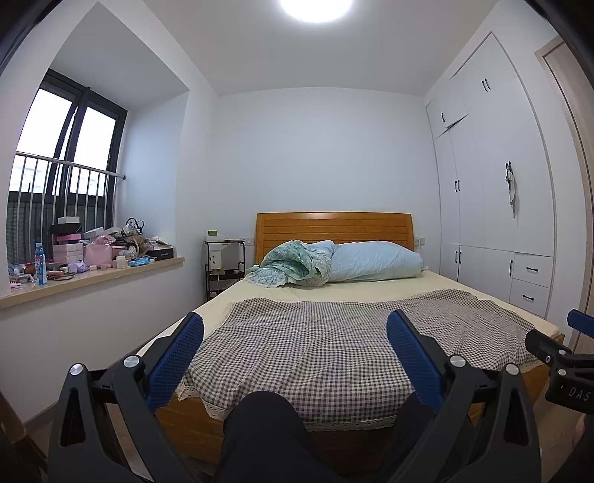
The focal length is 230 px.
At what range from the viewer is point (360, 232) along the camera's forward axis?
2.365 meters

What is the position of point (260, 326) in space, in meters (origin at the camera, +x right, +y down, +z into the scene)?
(-0.134, 0.304, 0.871)

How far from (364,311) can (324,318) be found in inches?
9.51

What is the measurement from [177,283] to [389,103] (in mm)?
3163

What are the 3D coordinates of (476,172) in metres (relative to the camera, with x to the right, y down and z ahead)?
(1.705, -0.723, 1.539)

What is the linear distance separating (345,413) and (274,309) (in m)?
0.675

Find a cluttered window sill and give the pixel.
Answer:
[111,273]

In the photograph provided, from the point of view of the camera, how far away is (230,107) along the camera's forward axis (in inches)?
96.36

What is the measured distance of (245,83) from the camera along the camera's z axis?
87.18 inches

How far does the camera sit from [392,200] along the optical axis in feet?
7.868

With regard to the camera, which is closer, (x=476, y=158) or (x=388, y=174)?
(x=476, y=158)

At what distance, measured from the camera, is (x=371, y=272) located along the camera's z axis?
1702mm

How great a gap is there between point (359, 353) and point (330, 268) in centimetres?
111.3

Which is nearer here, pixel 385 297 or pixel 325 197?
pixel 385 297

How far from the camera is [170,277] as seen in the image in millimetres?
1713

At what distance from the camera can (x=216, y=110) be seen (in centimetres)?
238.7

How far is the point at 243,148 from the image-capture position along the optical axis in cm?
246.3

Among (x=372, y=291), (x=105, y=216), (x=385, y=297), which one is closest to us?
(x=385, y=297)

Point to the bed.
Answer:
(193, 416)
